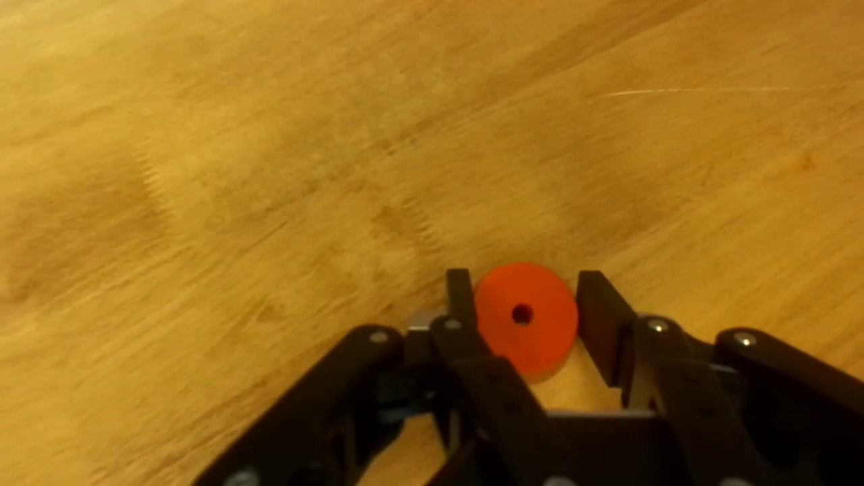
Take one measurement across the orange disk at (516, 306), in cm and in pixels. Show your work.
True span ~ 3.8 cm
Edges: (482, 277), (570, 351)
Apparent span = sqrt((570 - 482)**2 + (351 - 277)**2) = 115 px
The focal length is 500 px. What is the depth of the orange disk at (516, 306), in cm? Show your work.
Depth = focal length * true span / apparent span = 500 * 3.8 / 115 = 16.5 cm
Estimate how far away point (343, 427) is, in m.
0.095
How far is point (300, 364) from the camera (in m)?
0.169
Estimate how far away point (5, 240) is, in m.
0.178
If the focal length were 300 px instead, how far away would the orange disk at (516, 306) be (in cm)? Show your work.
Depth = focal length * true span / apparent span = 300 * 3.8 / 115 = 9.9 cm
